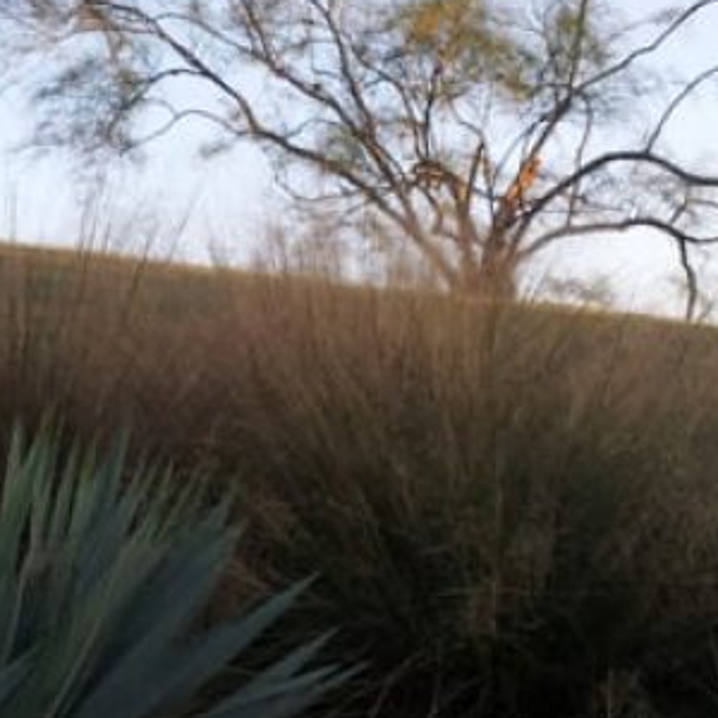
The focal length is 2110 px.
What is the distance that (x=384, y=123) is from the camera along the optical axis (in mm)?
22858

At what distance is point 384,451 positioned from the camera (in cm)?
674

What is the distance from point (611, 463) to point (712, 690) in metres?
0.77

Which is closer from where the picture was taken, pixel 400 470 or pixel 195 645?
pixel 195 645

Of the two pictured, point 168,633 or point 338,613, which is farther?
point 338,613

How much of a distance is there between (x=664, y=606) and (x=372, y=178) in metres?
16.3

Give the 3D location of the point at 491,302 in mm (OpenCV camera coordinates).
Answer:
(481, -204, 7671)

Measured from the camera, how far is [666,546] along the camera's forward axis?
641 cm

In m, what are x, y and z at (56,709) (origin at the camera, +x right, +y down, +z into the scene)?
(-0.73, 0.84, 5.07)

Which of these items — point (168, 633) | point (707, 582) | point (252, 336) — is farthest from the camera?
point (252, 336)

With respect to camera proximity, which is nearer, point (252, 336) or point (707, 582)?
point (707, 582)

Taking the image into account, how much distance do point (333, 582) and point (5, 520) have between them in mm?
1452

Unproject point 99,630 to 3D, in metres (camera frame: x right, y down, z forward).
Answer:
(-0.65, 0.68, 5.30)

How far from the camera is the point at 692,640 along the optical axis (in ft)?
20.9

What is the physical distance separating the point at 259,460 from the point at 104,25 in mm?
16985

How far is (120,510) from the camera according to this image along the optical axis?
557 cm

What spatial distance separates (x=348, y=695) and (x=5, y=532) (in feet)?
4.55

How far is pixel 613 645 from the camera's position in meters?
6.32

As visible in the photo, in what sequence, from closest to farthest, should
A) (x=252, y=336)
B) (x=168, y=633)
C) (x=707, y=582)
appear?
(x=168, y=633) < (x=707, y=582) < (x=252, y=336)

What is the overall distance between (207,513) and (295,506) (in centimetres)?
56

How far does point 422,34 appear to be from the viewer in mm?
22506

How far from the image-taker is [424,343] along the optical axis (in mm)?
7352

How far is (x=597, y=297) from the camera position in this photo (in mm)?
8659
